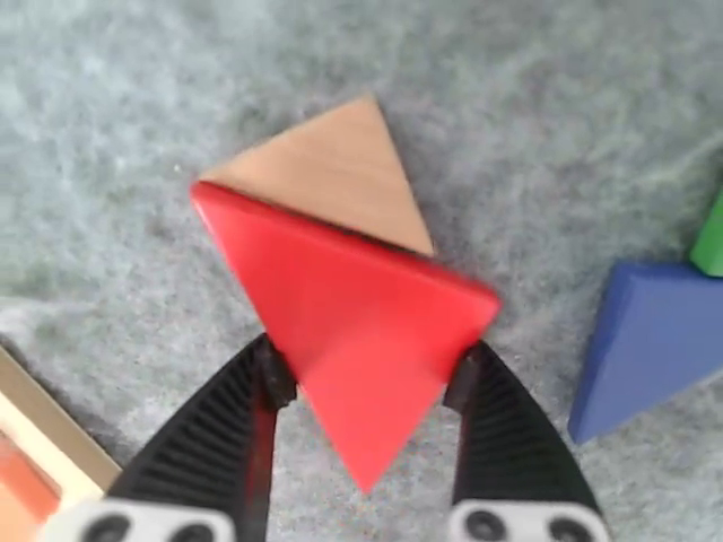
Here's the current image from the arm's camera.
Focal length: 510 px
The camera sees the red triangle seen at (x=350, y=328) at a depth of 11 cm.
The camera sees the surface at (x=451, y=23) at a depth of 9 cm.
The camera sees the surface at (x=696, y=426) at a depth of 13 cm.
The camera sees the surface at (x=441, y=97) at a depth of 10 cm.
